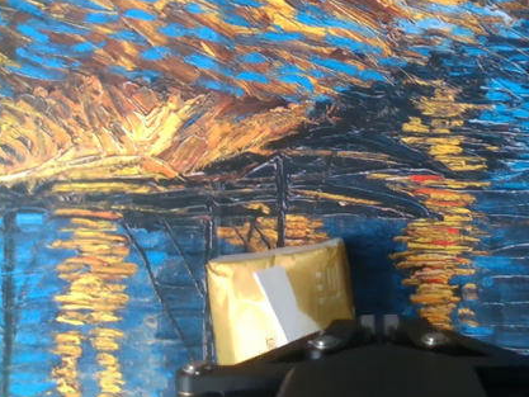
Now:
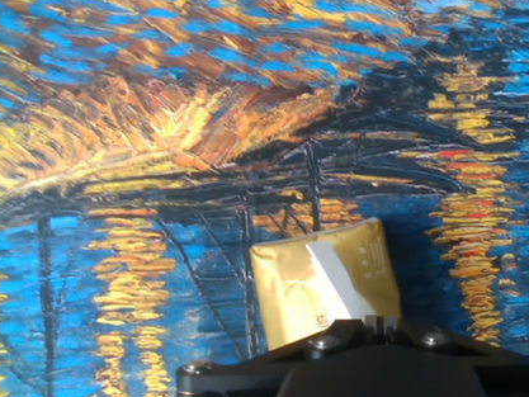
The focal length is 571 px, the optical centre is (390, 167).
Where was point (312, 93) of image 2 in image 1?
[286, 106]
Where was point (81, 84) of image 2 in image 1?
[55, 81]
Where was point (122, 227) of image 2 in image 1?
[87, 229]
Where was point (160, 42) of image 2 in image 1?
[137, 44]
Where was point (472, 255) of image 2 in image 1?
[434, 282]
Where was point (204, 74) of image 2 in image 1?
[179, 79]
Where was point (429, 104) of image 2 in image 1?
[403, 127]
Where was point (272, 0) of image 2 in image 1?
[253, 9]
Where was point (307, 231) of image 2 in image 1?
[271, 246]
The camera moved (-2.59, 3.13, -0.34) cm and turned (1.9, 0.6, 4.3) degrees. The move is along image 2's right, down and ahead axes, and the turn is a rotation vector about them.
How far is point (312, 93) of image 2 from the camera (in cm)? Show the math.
Match in image 1: (286, 106)
Lens distortion: small
With the camera's turn undone = (286, 106) rotated by (-1.9, -0.6, -4.3) degrees = (277, 133)
Disparity in y = 133 - 93 = 40 px
Pixels from centre = 133 - 167 = -34 px
Depth = (focal length × move down - pixels from centre × move ahead) / disparity = (571 × 3.13 - (-34) × (-0.34)) / 40 = (1787.23 - 11.56) / 40 = 1775.67 / 40 = 44.4 cm
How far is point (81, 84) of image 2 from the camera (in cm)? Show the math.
Match in image 1: (55, 81)
Lens distortion: small
With the camera's turn undone = (55, 81) rotated by (-1.9, -0.6, -4.3) degrees = (43, 125)
Disparity in y = 125 - 84 = 41 px
Pixels from centre = 125 - 167 = -42 px
Depth = (focal length × move down - pixels from centre × move ahead) / disparity = (571 × 3.13 - (-42) × (-0.34)) / 41 = (1787.23 - 14.28) / 41 = 1772.95 / 41 = 43.2 cm
